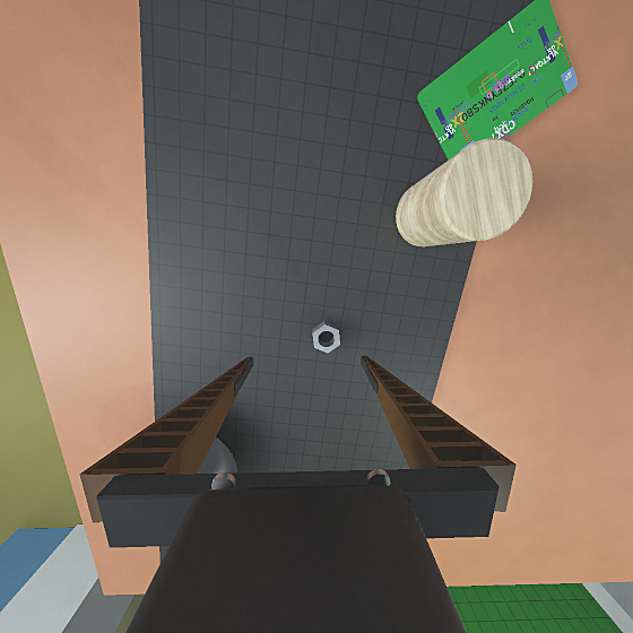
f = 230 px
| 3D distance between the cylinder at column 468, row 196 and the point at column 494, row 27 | 13cm |
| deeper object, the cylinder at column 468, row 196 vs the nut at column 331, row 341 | the nut |
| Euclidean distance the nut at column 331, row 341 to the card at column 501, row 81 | 19cm |
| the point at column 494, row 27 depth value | 14cm |
